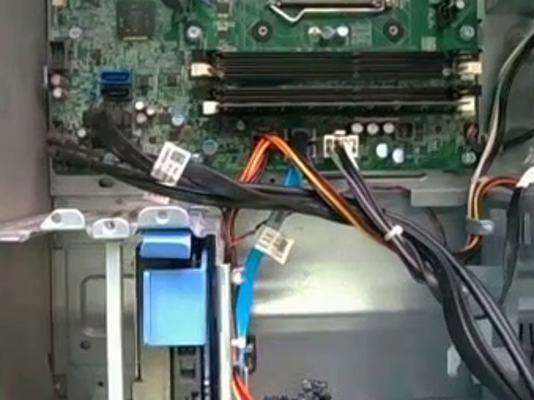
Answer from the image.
Q: How long is the blue clip at (x=175, y=282) please in cm?
A: ~4.0 cm.
Q: 5 cm wide hole, the blue clip at (x=175, y=282) pass or not
A: Yep.
